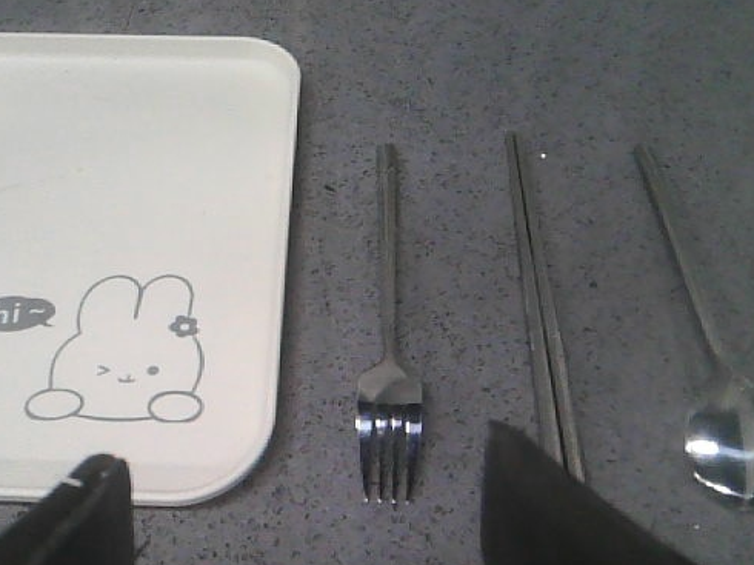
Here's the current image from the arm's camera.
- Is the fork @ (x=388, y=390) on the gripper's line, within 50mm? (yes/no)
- no
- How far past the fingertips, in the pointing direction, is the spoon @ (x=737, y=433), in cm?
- About 14.3cm, forward only.
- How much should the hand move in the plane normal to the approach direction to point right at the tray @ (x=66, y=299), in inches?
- You'd move 4.0in left and 1.7in down.
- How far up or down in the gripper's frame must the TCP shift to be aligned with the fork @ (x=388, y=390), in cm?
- It's 6.5cm down in the gripper's frame.
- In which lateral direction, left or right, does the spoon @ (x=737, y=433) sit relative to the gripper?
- Right.
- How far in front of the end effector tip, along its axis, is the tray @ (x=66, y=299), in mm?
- 200mm forward.
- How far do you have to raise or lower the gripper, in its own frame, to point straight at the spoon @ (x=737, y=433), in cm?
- You'd move 7.2cm down.
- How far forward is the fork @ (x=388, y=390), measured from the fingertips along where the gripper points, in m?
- Still 0.161m.
